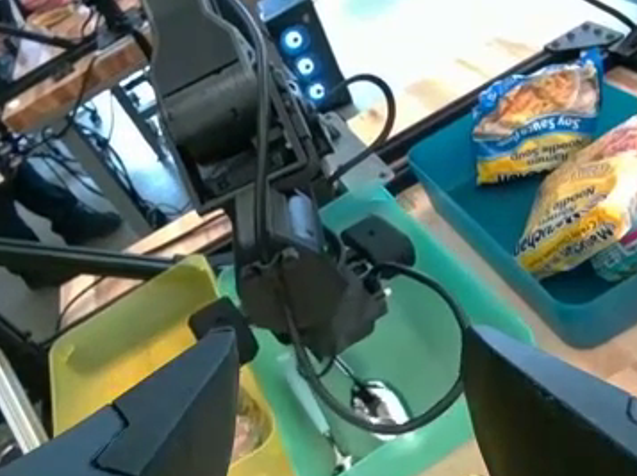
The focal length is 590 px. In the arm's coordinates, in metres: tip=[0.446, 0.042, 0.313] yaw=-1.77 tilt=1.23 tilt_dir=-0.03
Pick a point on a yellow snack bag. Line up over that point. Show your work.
Yellow snack bag: pixel (589, 191)
Where the gripper would land: below the image
Offset right in the image: about 0.103 m
Offset up in the image: about 0.273 m
Image right, in the arm's axes = (cos(yaw), sin(yaw)) = (cos(-1.77), sin(-1.77)) = (-0.198, -0.980)
Image up, in the arm's axes = (-sin(yaw), cos(yaw)) = (0.980, -0.198)
Move = offset right * image right + offset up * image up = 0.103 * (-0.198, -0.980) + 0.273 * (0.980, -0.198) = (0.247, -0.155) m
Target = tip + move = (0.446, 0.042) + (0.247, -0.155) = (0.693, -0.113) m
Distance to move = sqrt(0.247^2 + (-0.155)^2) = 0.292 m
Lined up already (within 0.02 m)? 0.292 >= 0.02, so no
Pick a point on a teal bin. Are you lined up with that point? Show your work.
Teal bin: pixel (407, 355)
Where the gripper would land: below the image
Offset right in the image: about -0.068 m
Offset up in the image: about 0.243 m
Image right, in the arm's axes = (cos(yaw), sin(yaw)) = (cos(-1.77), sin(-1.77)) = (-0.198, -0.980)
Image up, in the arm's axes = (-sin(yaw), cos(yaw)) = (0.980, -0.198)
Move = offset right * image right + offset up * image up = -0.068 * (-0.198, -0.980) + 0.243 * (0.980, -0.198) = (0.252, 0.019) m
Target = tip + move = (0.446, 0.042) + (0.252, 0.019) = (0.698, 0.061) m
Distance to move = sqrt(0.252^2 + 0.019^2) = 0.253 m
Lined up (within 0.02 m)? 0.253 >= 0.02, so no
